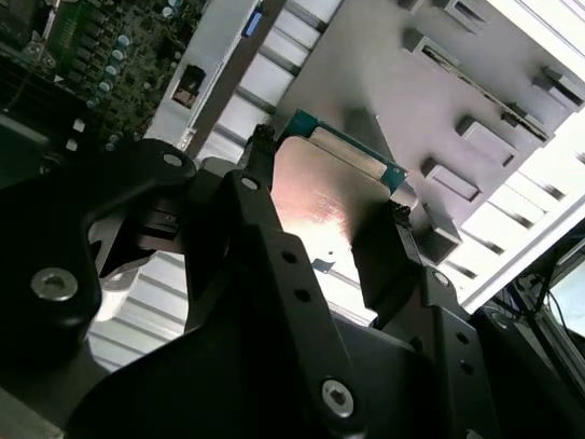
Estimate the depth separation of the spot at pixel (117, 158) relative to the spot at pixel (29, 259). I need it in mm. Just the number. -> 32
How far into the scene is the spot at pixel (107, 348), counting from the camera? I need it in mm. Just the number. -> 536
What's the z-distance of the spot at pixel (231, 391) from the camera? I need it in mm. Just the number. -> 65
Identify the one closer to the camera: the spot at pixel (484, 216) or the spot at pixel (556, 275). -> spot at pixel (484, 216)
